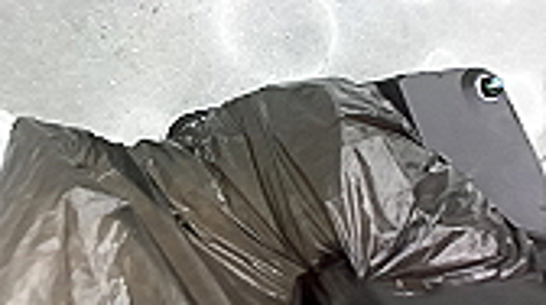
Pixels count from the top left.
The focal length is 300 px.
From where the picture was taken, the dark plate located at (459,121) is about 22 inches away.
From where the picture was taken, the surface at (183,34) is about 31 inches away.
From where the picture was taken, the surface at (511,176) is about 21 inches away.
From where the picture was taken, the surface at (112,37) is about 29 inches away.
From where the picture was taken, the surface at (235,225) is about 5 inches away.
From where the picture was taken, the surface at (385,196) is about 5 inches away.
